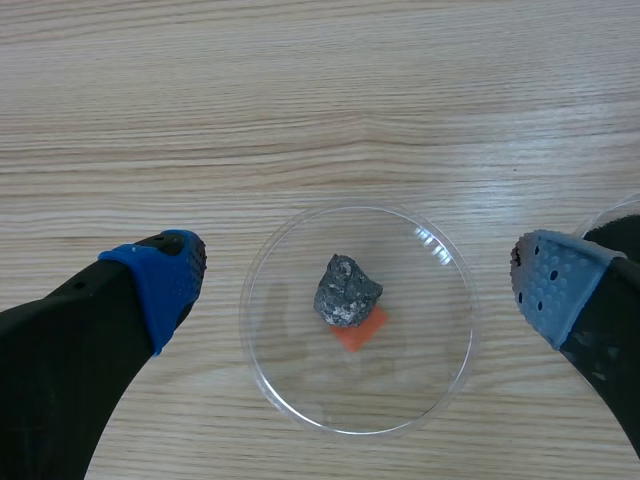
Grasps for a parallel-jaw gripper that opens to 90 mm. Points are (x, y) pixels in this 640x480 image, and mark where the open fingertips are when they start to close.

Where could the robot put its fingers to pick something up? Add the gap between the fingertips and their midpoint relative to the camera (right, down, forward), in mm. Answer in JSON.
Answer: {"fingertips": [[315, 371], [376, 222]], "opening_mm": 67, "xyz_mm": [10, 20, 163]}

